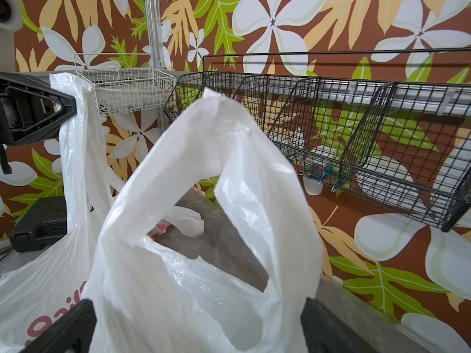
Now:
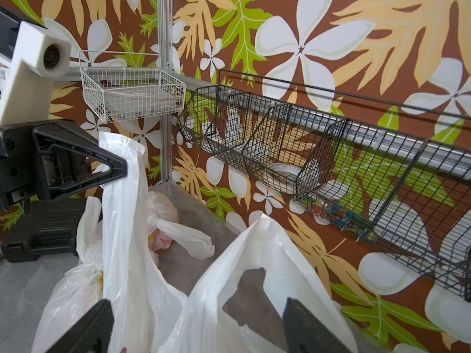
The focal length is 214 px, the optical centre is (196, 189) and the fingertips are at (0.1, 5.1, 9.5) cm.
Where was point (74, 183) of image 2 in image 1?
[32, 124]
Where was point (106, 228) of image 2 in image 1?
[65, 166]
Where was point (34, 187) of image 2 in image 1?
out of view
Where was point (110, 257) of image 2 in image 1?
[70, 191]
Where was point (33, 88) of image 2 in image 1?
out of view
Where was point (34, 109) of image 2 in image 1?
out of view
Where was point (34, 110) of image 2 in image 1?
out of view
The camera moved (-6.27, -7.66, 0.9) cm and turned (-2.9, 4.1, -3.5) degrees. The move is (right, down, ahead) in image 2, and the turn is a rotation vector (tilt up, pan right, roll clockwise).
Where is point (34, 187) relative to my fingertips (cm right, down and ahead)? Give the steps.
Same point in image 1: out of view, so can't triangulate
Depth ≈ 20.3 cm
Right of the camera = (x - centre x) * depth / focal length = (34 - 196) * 20.3 / 214 = -15.4 cm
Down from the camera = (y - centre y) * depth / focal length = (187 - 189) * 20.3 / 214 = -0.2 cm
From the fingertips = (right, down, depth) - fingertips = (-15.4, -0.2, 20.3) - (0.1, 5.1, 9.5) = (-15.5, -5.3, 10.8) cm
Between the fingers? no
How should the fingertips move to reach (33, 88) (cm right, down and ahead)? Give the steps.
Same point in image 1: out of view, so can't triangulate
Depth ≈ 18.7 cm
Right of the camera ≈ -14.4 cm
Down from the camera ≈ -8.2 cm
From the fingertips = (right, down, depth) - fingertips = (-14.4, -8.2, 18.7) - (0.1, 5.1, 9.5) = (-14.5, -13.3, 9.2) cm
Between the fingers? no
